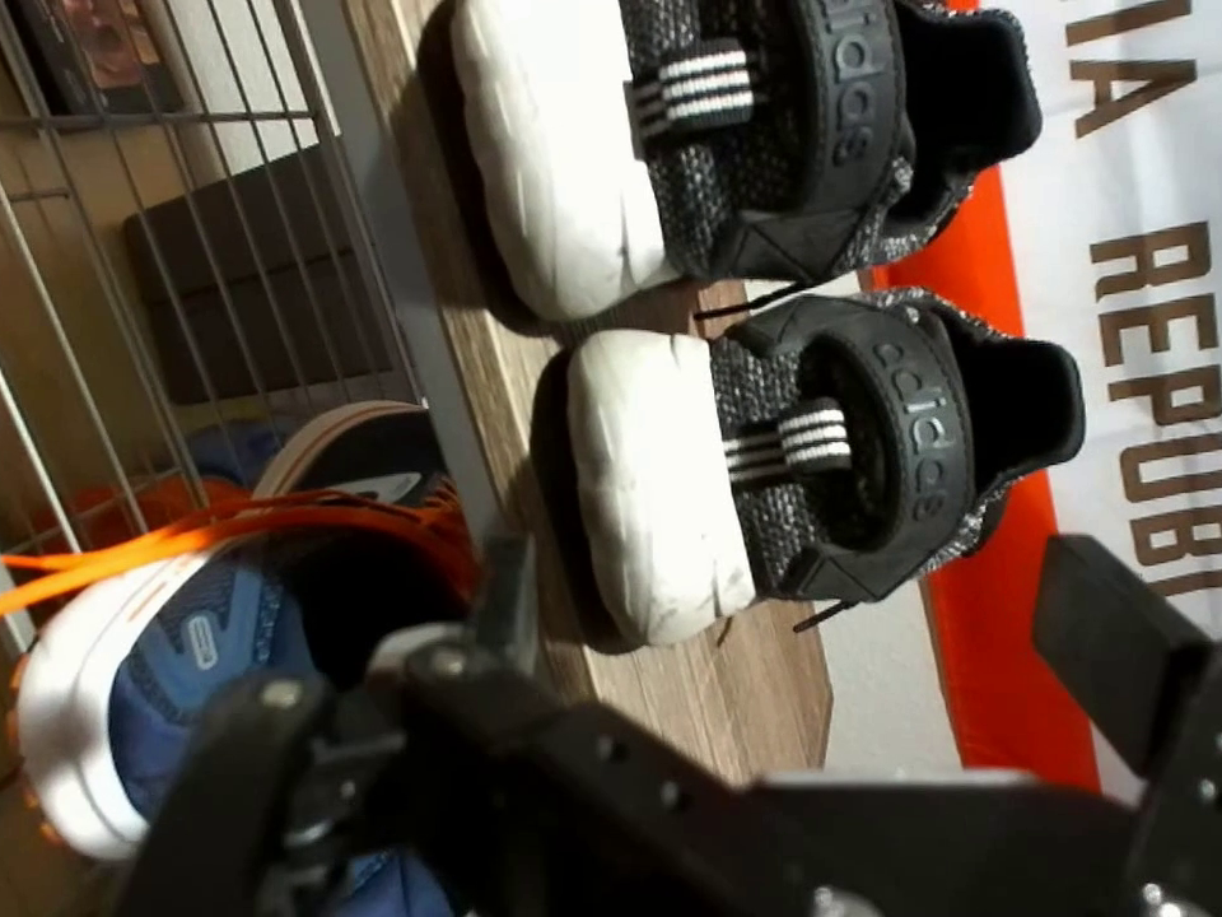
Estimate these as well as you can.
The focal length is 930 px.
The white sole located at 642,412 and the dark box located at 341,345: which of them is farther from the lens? The dark box.
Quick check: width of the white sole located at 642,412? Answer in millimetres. 34 mm.
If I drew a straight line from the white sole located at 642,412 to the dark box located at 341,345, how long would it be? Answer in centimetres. 69.5 cm.
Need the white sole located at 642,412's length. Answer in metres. 0.078 m.
